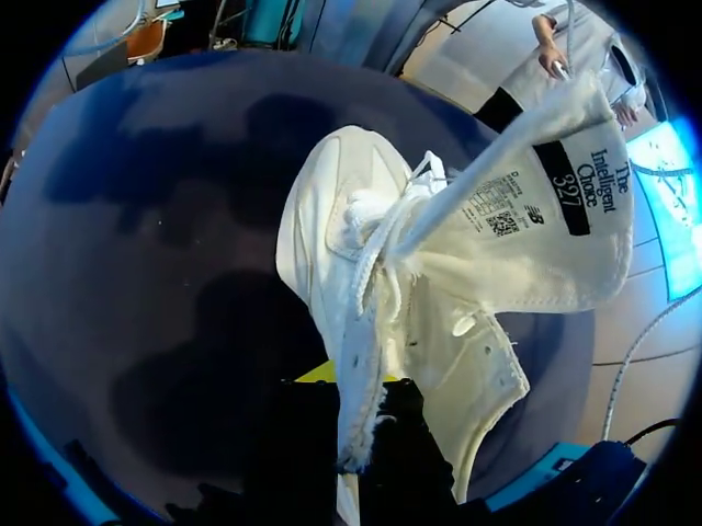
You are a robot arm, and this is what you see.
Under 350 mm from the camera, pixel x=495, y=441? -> yes
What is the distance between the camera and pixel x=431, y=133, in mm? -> 254
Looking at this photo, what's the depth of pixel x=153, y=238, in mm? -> 138
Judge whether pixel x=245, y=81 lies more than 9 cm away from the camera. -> yes
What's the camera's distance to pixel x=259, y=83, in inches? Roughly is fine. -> 8
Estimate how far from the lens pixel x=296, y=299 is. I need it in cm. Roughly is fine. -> 16
